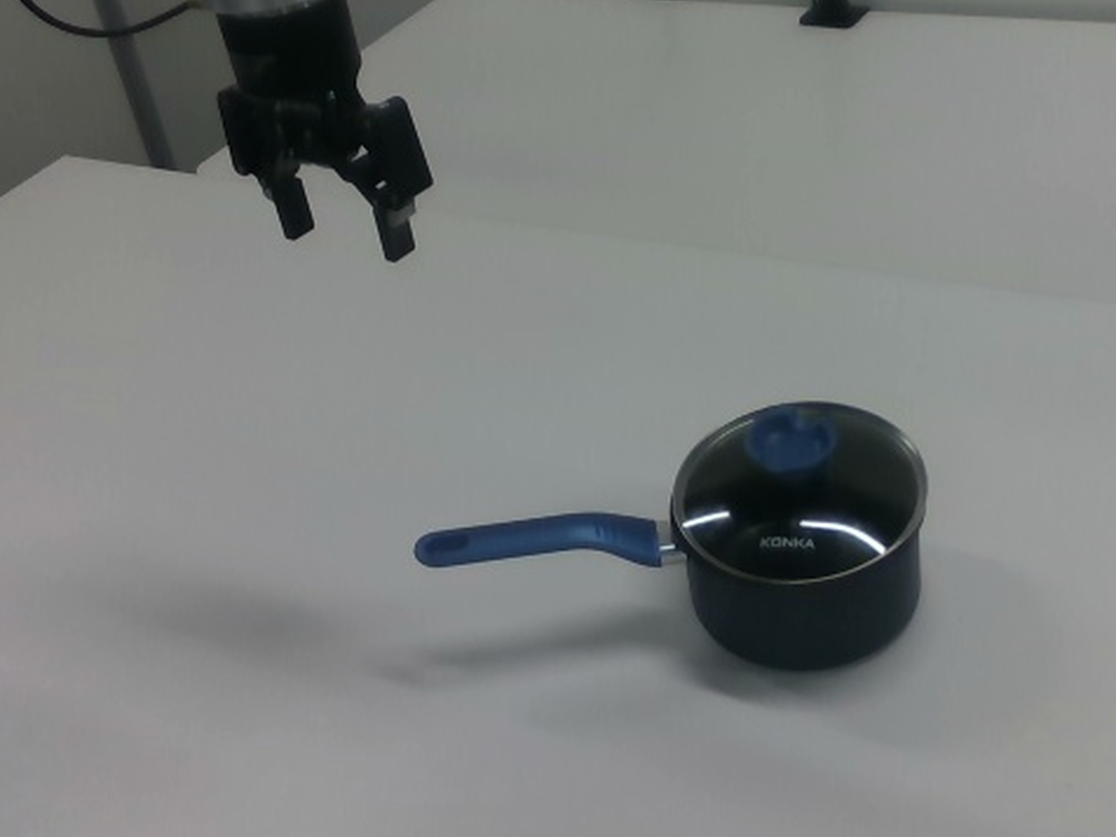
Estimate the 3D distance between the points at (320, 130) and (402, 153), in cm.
5.5
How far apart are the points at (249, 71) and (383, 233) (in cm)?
12.4
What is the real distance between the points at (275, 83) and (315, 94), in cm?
2.6
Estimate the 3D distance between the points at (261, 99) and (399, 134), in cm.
8.3
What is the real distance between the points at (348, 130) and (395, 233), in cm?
7.0
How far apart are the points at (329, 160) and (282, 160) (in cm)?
5.5
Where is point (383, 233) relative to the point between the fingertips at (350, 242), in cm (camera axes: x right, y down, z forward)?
2.9, -0.4, -4.4
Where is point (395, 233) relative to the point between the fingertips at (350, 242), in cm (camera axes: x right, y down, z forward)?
3.6, -0.4, -4.3
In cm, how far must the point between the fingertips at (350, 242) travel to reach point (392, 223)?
5.9
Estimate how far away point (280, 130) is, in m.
0.869
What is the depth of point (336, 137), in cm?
85.5
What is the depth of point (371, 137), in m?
0.834
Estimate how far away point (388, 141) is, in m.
0.834
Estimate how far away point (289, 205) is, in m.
0.930
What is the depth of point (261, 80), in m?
0.828
